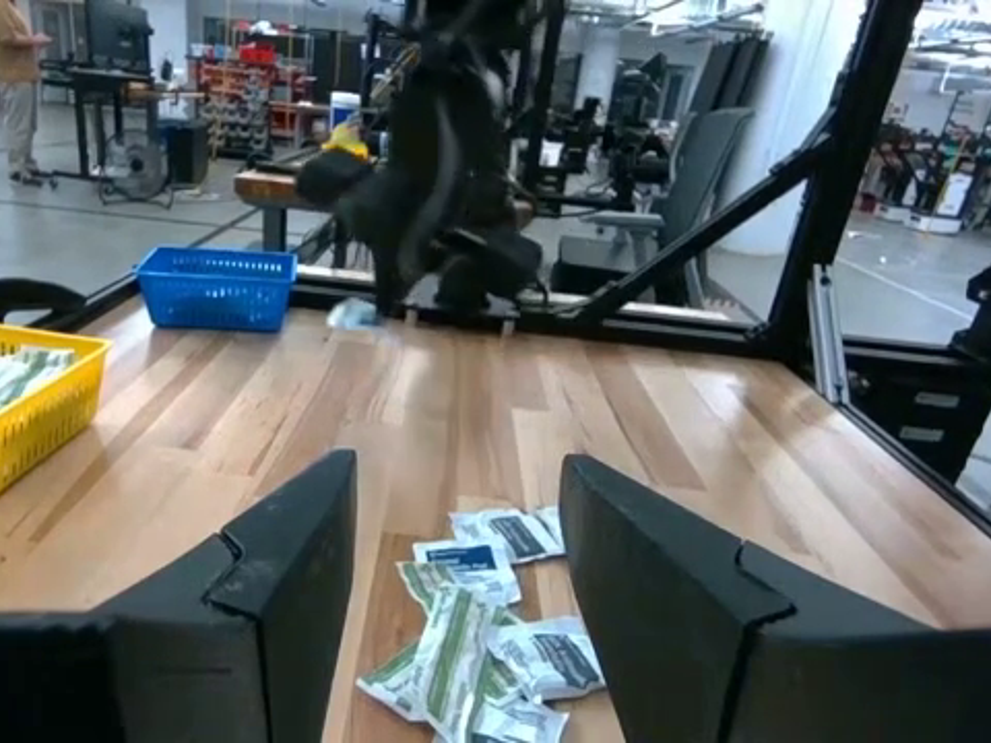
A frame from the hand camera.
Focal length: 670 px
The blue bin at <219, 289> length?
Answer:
~140 mm
